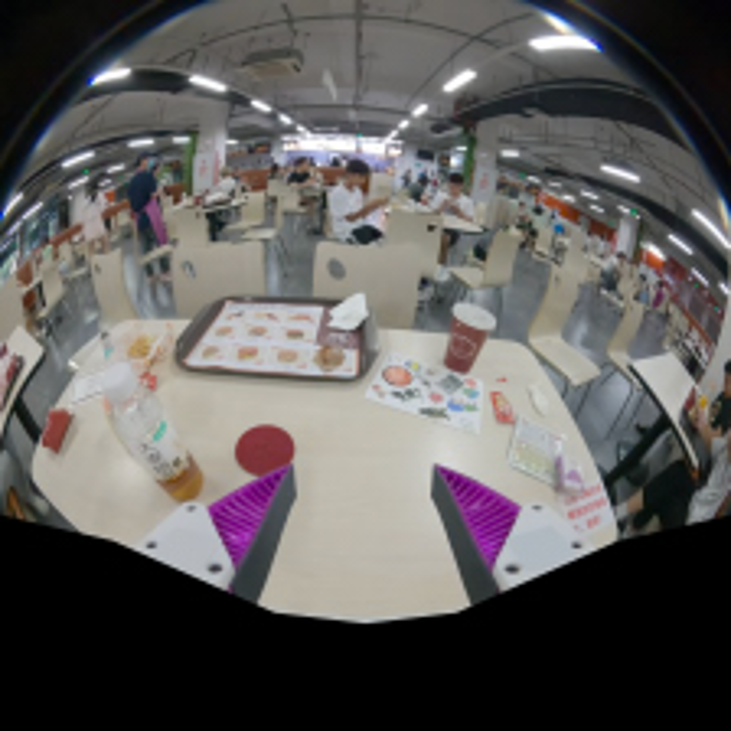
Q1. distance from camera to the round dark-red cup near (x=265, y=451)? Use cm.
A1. It's 38.3 cm away.

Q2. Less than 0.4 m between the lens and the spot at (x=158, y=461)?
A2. yes

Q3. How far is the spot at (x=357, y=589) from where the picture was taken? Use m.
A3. It's about 0.250 m away.

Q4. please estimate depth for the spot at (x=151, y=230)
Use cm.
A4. About 201.8 cm from the camera.

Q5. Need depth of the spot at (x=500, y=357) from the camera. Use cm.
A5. Roughly 64.0 cm from the viewpoint.

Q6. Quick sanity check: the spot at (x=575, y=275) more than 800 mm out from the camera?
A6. yes

